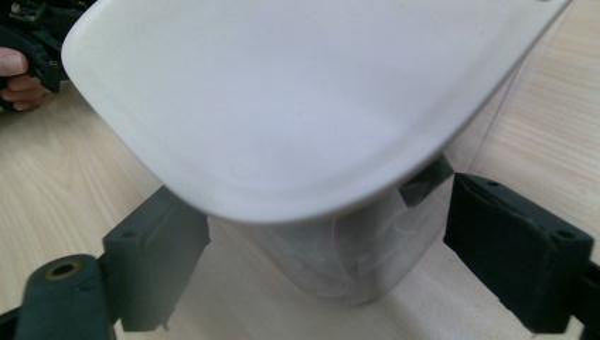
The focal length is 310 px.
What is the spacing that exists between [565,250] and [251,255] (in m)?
0.14

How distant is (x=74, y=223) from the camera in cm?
21.3

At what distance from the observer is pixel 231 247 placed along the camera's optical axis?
0.18m

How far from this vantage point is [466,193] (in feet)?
0.28

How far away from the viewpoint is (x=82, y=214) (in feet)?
0.71

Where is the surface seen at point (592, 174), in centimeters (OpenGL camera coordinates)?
(16.2, -0.3, -16.9)

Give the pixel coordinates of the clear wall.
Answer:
(340, 261)

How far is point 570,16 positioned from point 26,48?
0.45m

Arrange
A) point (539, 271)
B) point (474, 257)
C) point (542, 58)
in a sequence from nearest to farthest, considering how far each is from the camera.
point (539, 271)
point (474, 257)
point (542, 58)

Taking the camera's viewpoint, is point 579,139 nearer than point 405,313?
No

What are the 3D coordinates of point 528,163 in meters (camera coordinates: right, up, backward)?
(0.135, 0.004, -0.180)

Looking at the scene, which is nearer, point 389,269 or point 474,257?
point 474,257

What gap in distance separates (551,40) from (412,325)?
0.821 ft

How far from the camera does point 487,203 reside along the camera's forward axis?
0.261 feet

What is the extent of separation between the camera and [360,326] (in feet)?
0.47

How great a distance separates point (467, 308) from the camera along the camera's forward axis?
0.14 m

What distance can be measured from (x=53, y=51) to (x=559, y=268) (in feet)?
1.13

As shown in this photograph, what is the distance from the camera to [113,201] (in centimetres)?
21.8
